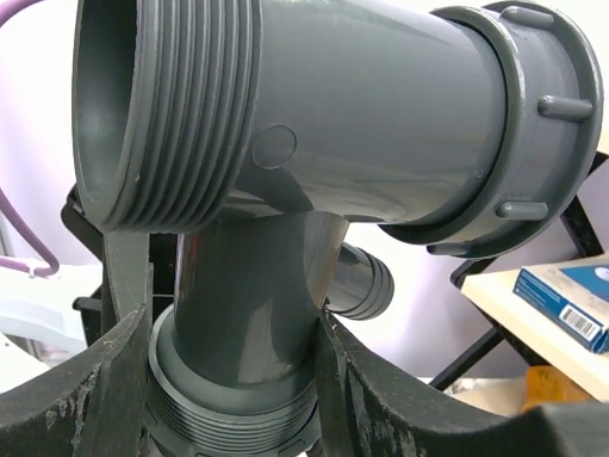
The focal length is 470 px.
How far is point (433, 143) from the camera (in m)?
0.096
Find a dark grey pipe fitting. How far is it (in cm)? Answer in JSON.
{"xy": [240, 94], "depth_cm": 7.5}
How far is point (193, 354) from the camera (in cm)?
12.8
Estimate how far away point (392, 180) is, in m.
0.099
